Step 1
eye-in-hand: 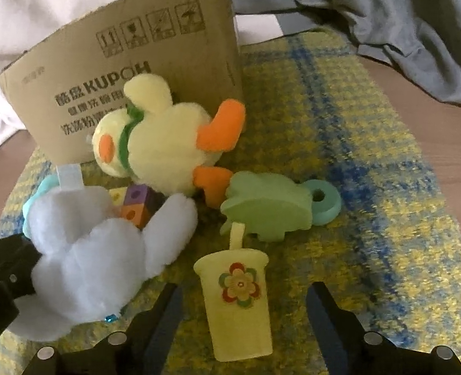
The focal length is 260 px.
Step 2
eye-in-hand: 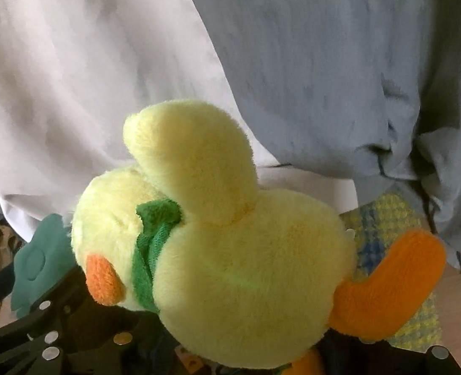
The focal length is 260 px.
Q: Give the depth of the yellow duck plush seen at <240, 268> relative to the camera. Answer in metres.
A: 0.068 meters, roughly.
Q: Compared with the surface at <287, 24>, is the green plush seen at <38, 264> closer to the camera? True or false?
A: True
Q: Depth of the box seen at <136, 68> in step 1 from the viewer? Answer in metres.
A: 0.184 meters or so.
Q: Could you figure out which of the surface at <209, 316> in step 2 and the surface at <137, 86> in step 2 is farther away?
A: Looks like the surface at <137, 86> in step 2.
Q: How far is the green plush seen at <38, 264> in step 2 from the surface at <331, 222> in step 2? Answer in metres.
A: Best guess: 0.164 meters.
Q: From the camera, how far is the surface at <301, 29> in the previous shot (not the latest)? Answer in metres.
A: It's roughly 0.417 meters from the lens.
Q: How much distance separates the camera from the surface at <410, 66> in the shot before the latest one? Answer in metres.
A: About 0.281 meters.
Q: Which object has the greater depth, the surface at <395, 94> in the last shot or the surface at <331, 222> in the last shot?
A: The surface at <395, 94> in the last shot is deeper.
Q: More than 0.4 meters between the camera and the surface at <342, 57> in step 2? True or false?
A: False
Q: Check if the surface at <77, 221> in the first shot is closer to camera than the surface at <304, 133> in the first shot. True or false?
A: True
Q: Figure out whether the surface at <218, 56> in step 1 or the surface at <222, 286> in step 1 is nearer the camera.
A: The surface at <222, 286> in step 1 is nearer.
